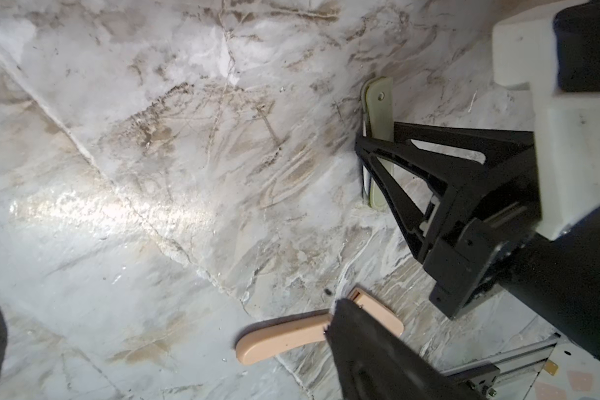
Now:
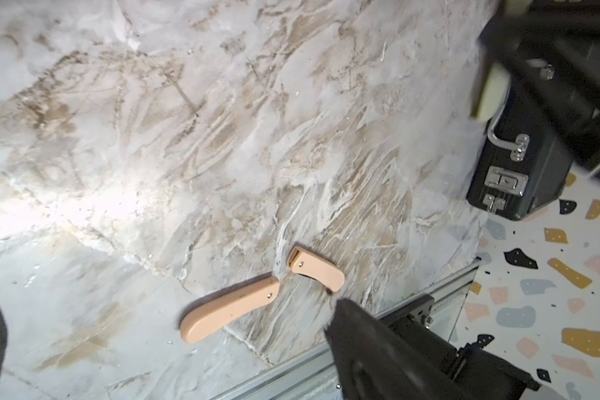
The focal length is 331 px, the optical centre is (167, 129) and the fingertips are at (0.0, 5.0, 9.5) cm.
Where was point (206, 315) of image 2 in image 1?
[262, 340]
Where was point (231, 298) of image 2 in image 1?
[287, 328]
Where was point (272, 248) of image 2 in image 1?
[332, 286]
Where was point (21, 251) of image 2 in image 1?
[114, 252]
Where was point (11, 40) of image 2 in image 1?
[136, 70]
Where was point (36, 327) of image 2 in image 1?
[114, 321]
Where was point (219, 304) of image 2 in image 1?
[275, 332]
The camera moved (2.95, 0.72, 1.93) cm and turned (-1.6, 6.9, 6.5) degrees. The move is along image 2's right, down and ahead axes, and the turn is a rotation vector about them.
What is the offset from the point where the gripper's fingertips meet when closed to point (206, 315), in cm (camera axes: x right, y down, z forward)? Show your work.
In image 1: (262, 340)
Lens distortion: small
Corrected for the turn = (262, 340) rotated by (1.6, -6.9, -6.5) degrees = (240, 312)
Parallax in x = 240 − 206 = 34 px
Pixels from centre = 240 − 167 = 73 px
Depth = (focal length × move right − pixels from centre × move ahead) ÷ parallax = (331 × 2.95 − 73 × 1.93) ÷ 34 = (976.45 − 140.89) ÷ 34 = 835.56 ÷ 34 = 24.6 cm
Right of the camera ≈ 3.0 cm
Down from the camera ≈ 12.9 cm
Offset = (right, down, depth) − fingertips = (3.0, 12.9, 24.6) − (0.0, 5.0, 9.5) = (3.0, 7.9, 15.1) cm
Would the fingertips close on that exact spot? no
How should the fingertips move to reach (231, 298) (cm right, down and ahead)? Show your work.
In image 1: (287, 328)
Lens distortion: small
Corrected for the turn = (287, 328) rotated by (1.6, -6.9, -6.5) degrees = (262, 297)
Parallax in x = 262 − 231 = 31 px
Pixels from centre = 262 − 167 = 95 px
Depth = (focal length × move right − pixels from centre × move ahead) ÷ parallax = (331 × 2.95 − 95 × 1.93) ÷ 31 = (976.45 − 183.35) ÷ 31 = 793.1 ÷ 31 = 25.6 cm
Right of the camera ≈ 5.0 cm
Down from the camera ≈ 12.2 cm
Offset = (right, down, depth) − fingertips = (5.0, 12.2, 25.6) − (0.0, 5.0, 9.5) = (5.0, 7.2, 16.1) cm
Would the fingertips close on that exact spot? no
